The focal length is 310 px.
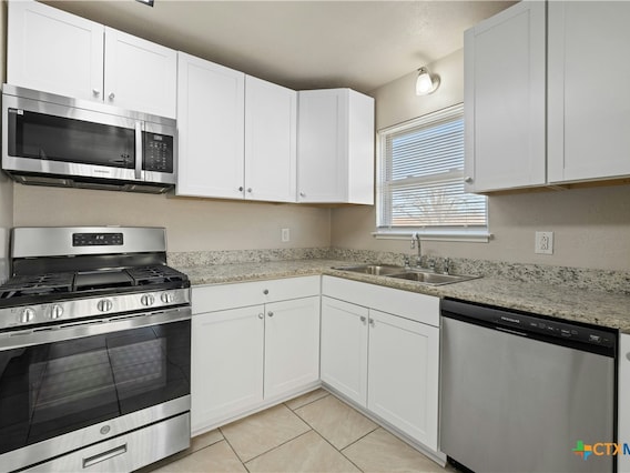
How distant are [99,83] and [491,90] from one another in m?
2.10

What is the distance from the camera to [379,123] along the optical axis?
2.69 meters

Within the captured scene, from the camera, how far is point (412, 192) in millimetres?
2506

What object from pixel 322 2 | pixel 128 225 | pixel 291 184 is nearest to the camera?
pixel 322 2

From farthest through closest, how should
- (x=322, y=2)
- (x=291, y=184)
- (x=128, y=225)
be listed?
1. (x=291, y=184)
2. (x=128, y=225)
3. (x=322, y=2)

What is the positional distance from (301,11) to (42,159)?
1552mm

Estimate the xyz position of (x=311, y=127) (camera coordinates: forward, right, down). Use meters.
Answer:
(2.52, -0.03, -0.88)

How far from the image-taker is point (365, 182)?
2.62m

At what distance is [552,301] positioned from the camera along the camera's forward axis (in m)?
1.30

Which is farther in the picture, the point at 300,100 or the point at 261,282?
the point at 300,100

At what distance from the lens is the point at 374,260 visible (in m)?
2.69

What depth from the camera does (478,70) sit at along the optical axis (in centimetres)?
169

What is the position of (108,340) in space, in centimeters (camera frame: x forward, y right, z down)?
(141, -94, 47)

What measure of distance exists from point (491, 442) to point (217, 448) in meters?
1.39

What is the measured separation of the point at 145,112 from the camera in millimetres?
1825

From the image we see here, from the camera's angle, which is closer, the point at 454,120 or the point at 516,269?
the point at 516,269

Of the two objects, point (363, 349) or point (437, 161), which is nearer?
point (363, 349)

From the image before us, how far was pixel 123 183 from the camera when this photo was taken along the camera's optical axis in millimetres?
1808

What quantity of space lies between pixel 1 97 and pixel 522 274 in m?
2.82

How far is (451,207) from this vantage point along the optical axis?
224 cm

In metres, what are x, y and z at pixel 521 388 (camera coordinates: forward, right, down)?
(1.28, 0.84, 0.62)

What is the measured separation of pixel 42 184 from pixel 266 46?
1.61m

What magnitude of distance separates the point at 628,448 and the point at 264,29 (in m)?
2.54
